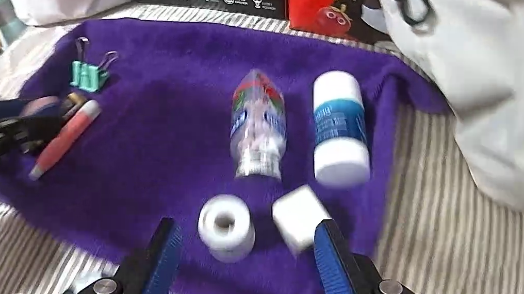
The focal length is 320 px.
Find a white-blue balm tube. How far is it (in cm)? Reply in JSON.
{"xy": [340, 130], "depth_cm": 19.2}
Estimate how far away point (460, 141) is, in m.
0.198
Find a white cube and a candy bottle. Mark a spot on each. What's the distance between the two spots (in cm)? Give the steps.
White cube: at (301, 212), depth ~ 17.3 cm
Candy bottle: at (257, 124), depth ~ 20.1 cm
Offset across the image ~ 5.6 cm
Depth offset = 20.1 - 17.3 = 2.8 cm
Distance = sqrt(offset across the image**2 + depth offset**2) = sqrt(5.6**2 + 2.8**2) = 6.3 cm
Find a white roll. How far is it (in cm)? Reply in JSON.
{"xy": [226, 230], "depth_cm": 17.2}
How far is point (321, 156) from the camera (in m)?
0.186
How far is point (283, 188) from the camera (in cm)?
21.1
